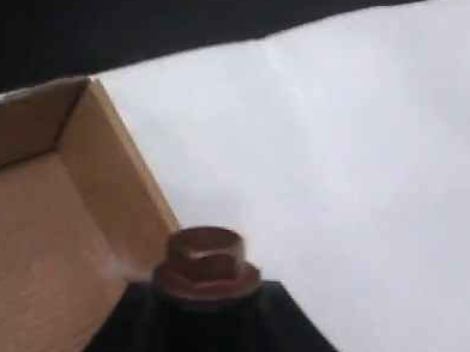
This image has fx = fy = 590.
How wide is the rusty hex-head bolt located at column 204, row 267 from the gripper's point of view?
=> 1.5 centimeters
